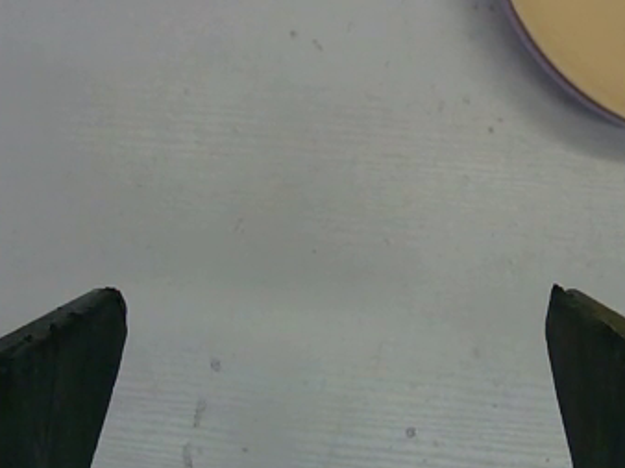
The estimated depth of the point at (400, 433) from the camera is 32cm.
In this image, the depth of the point at (150, 0) is roughly 33cm.
From the lens, the point at (318, 306) is about 33cm away.
The vector from the point at (400, 433) to the point at (318, 306) has a length of 7cm.
